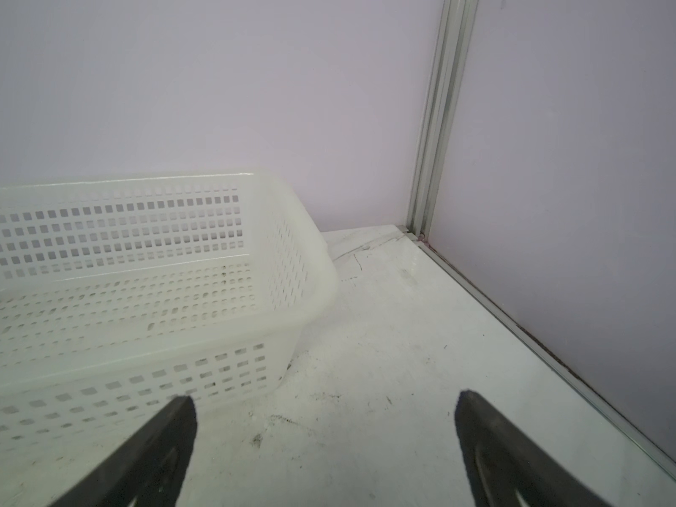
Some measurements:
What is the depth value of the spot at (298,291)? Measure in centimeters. Roughly 21.2 centimeters from the viewpoint.
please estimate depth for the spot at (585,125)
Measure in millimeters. It's 280 millimeters away.
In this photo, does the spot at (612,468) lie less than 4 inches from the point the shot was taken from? No.
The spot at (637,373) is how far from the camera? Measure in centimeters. Roughly 26.2 centimeters.
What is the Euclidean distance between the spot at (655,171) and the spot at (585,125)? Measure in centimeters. I get 6.8 centimeters.
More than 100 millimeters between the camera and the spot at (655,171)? Yes.
